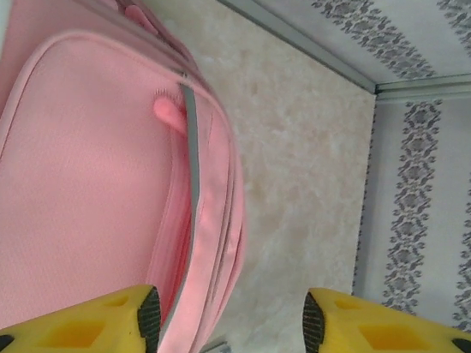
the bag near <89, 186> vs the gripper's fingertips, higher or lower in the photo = higher
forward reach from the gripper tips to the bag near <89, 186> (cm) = 11.3
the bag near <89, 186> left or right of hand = left
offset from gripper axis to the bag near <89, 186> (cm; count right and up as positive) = [-8.7, -2.2]
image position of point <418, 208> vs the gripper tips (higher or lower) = higher
